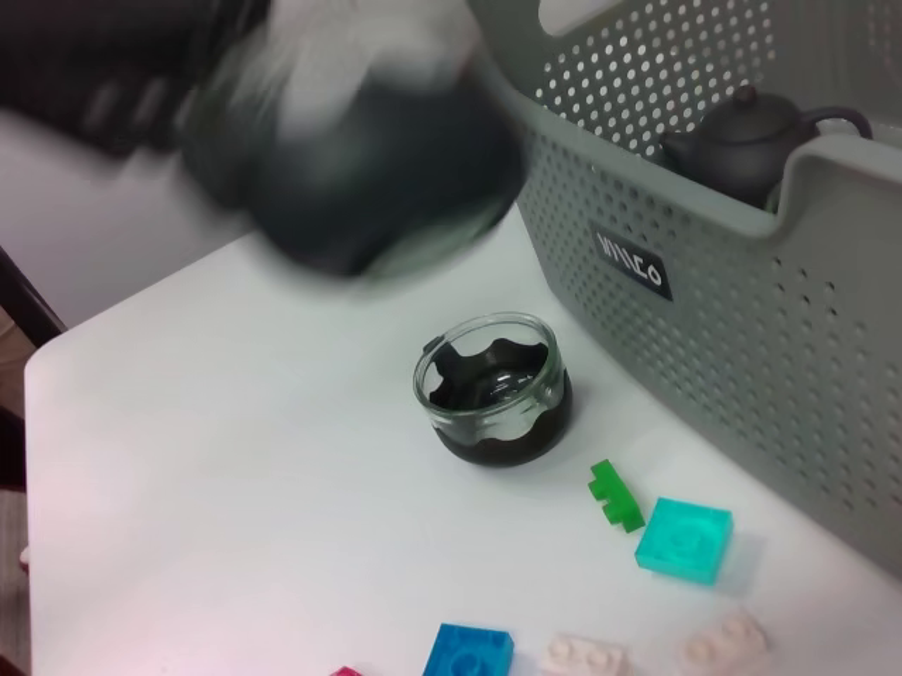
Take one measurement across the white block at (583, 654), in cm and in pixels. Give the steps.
Physical span ≈ 3.4 cm
Opposite edges: (546, 654), (626, 654)
Apparent span = 626 - 546 = 80 px
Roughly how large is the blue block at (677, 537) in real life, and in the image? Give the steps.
Physical span ≈ 3.3 cm
Opposite edges: (646, 529), (725, 550)
Apparent span = √((725 - 646)² + (550 - 529)²) = 82 px
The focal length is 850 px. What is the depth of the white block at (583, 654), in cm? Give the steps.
Depth = focal length · physical span / apparent span = 850 · 3.4 / 80 = 36.1 cm
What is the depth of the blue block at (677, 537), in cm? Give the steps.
Depth = focal length · physical span / apparent span = 850 · 3.3 / 82 = 34.2 cm
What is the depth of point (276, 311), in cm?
62.2
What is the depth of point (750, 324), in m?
0.30
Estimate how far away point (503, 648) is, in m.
0.35
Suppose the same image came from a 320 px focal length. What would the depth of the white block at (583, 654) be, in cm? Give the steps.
Depth = focal length · physical span / apparent span = 320 · 3.4 / 80 = 13.6 cm
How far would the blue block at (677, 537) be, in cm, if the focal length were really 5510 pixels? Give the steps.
Depth = focal length · physical span / apparent span = 5510 · 3.3 / 82 = 221.7 cm
